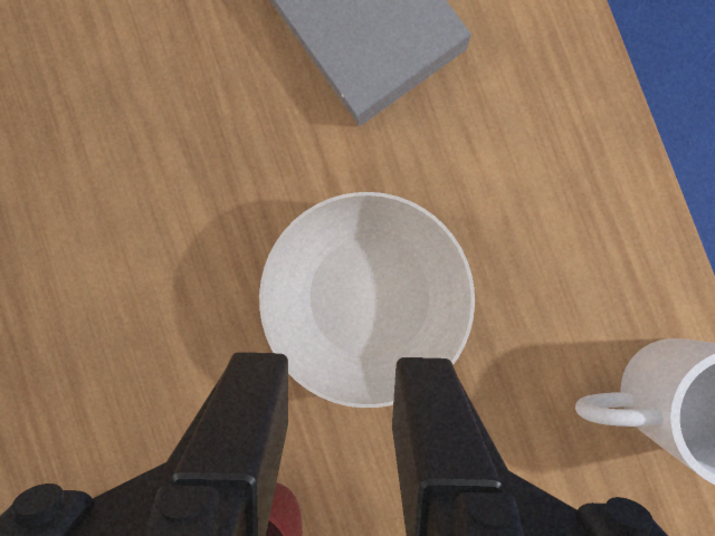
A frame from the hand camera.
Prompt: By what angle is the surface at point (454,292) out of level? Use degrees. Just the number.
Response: 55

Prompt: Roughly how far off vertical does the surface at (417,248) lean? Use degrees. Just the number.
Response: 49

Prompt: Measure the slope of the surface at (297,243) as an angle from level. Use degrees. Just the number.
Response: 60

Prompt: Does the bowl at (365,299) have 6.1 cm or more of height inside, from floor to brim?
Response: no

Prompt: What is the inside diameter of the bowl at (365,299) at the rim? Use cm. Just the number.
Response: 13.8

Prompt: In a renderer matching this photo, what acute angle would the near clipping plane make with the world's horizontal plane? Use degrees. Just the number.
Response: 5

